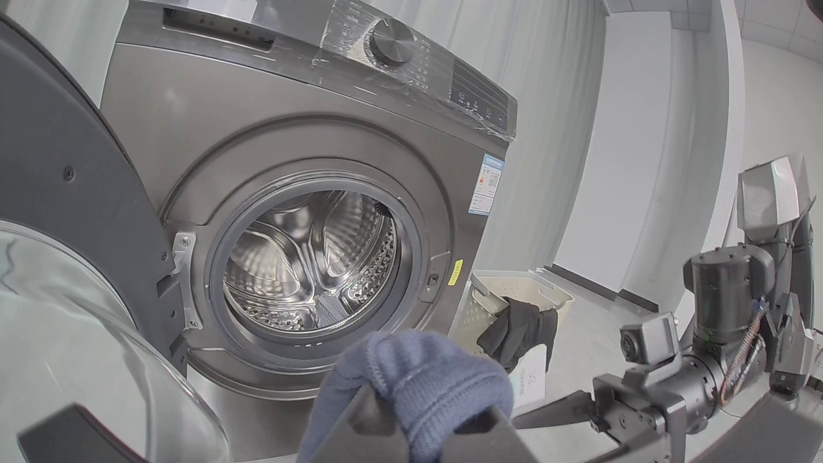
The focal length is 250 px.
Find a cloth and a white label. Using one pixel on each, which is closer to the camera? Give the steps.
Cloth: at (522, 327), depth: about 65.5 cm
White label: at (483, 197), depth: about 47.1 cm
Depths: 47.1 < 65.5
Closer to the camera: white label
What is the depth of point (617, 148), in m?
1.913
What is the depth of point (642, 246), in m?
1.813
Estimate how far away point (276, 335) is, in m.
0.365
